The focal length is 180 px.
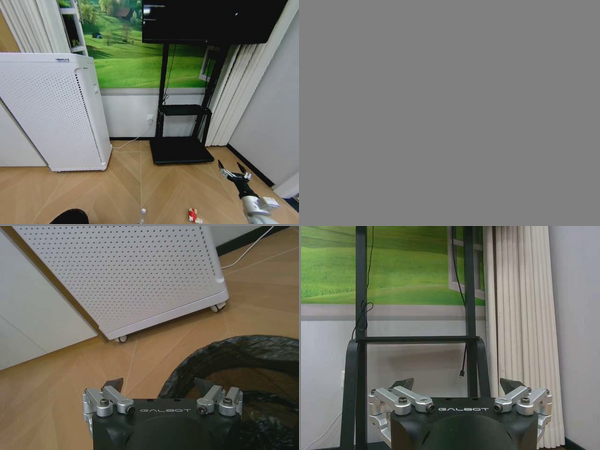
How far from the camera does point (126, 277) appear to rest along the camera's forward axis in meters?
0.659

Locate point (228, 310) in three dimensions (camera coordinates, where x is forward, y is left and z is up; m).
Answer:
(0.705, -0.302, 0.118)

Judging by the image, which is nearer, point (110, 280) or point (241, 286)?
point (110, 280)

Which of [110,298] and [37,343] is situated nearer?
[110,298]

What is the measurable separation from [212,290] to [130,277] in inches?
11.79

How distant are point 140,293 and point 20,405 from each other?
0.876 metres

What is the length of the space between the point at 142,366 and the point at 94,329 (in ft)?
1.132

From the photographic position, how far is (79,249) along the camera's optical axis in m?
0.612

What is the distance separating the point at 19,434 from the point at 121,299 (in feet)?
2.428

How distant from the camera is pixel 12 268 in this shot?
29.01 inches

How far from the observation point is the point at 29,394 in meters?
1.004

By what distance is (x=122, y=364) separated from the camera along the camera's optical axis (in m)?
0.790

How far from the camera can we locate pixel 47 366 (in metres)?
1.141

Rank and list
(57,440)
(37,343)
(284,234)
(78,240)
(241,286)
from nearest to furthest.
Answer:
1. (78,240)
2. (57,440)
3. (241,286)
4. (284,234)
5. (37,343)

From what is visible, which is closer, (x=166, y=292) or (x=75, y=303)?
(x=166, y=292)

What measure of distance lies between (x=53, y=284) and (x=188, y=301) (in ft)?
1.833

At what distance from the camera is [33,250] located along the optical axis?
67.2 cm

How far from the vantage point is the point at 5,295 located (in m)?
0.842

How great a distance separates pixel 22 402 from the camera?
0.979 m

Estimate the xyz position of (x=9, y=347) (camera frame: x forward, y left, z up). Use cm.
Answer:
(113.5, 87.5, -4.2)

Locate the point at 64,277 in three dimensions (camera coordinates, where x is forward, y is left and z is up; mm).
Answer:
(692, 323, 243)

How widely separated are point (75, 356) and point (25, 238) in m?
0.617

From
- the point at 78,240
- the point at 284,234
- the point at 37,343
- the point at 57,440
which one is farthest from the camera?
the point at 37,343
